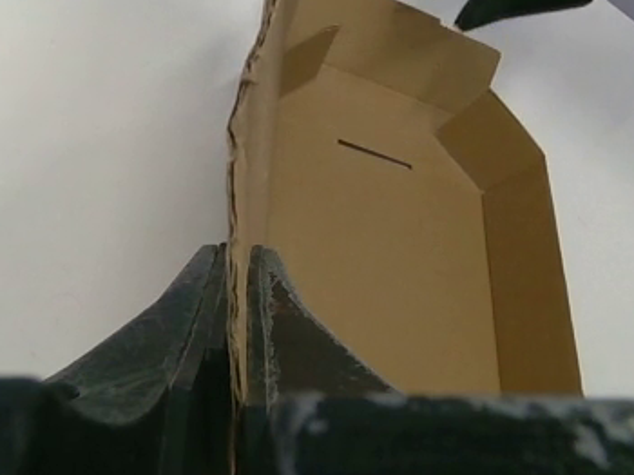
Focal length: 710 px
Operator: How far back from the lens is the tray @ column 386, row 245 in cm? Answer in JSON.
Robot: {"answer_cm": 46.9}
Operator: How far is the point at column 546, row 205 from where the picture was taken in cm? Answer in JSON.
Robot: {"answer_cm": 47.8}
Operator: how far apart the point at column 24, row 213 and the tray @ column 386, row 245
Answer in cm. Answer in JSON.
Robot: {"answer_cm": 22.5}
